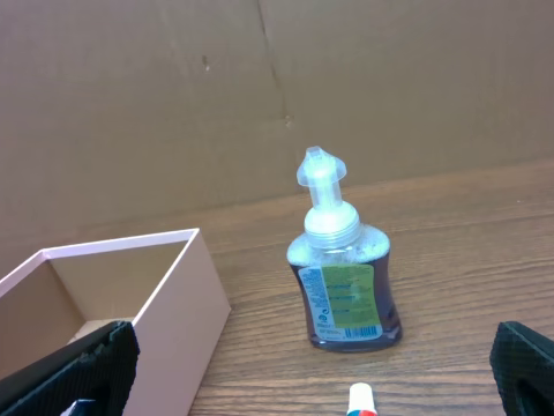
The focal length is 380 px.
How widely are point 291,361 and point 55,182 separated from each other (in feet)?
1.963

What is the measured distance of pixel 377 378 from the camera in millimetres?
289

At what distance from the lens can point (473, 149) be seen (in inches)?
21.64

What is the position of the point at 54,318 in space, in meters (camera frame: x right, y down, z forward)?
(-0.235, 0.117, 0.417)

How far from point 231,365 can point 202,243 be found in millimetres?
115

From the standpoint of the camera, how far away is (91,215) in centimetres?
74.1

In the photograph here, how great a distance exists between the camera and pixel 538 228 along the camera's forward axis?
0.396 metres

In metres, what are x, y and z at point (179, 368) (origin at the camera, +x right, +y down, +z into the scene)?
(-0.076, 0.126, 0.301)

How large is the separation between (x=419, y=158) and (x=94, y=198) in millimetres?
583

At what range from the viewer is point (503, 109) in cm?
51.4

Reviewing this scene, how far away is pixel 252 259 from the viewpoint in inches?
19.39

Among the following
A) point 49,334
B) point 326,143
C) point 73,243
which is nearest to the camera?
point 49,334

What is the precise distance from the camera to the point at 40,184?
2.386 feet

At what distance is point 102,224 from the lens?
0.737 meters

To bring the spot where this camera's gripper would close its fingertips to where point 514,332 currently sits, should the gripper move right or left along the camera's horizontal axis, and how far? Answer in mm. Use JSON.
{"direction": "right", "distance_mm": 46}

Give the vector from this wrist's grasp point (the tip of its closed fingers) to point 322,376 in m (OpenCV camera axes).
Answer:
(0.030, 0.104, 0.211)

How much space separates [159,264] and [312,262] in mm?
186

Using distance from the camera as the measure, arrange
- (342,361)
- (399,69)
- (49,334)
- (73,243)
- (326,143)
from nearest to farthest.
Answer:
(342,361) < (49,334) < (399,69) < (326,143) < (73,243)

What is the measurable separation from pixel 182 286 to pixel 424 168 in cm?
42.4

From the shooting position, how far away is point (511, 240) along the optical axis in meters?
0.391

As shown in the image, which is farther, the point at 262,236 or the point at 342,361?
the point at 262,236

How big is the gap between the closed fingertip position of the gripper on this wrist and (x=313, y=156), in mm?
199

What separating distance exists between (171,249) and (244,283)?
104 mm

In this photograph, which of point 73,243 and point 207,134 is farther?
point 73,243

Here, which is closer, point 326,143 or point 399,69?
point 399,69

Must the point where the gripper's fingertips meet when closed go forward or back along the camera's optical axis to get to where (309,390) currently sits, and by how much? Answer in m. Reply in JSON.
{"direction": "forward", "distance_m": 0.202}

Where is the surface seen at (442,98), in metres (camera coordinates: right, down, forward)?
(0.242, -0.159, 0.525)
